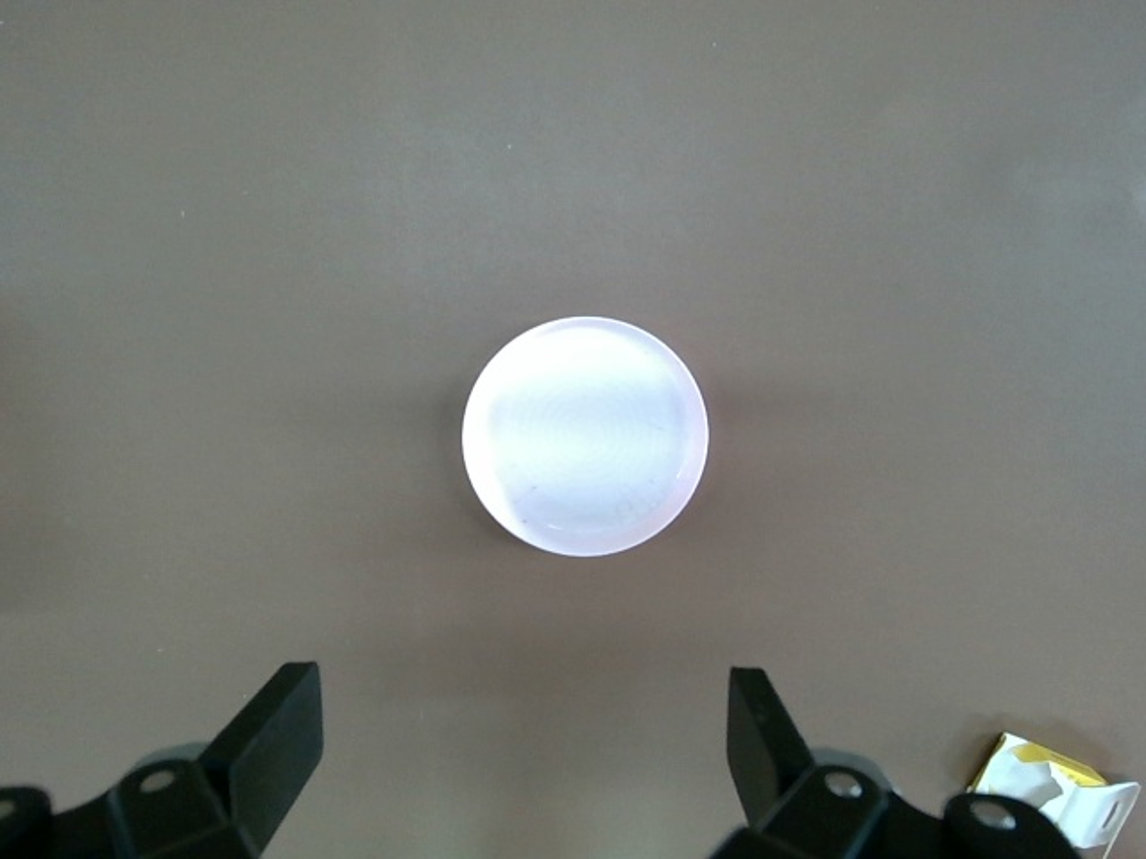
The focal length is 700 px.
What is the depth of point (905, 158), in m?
0.50
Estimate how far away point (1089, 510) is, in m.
0.56
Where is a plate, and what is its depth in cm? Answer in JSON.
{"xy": [586, 419], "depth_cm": 53.5}
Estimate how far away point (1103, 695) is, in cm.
60.1
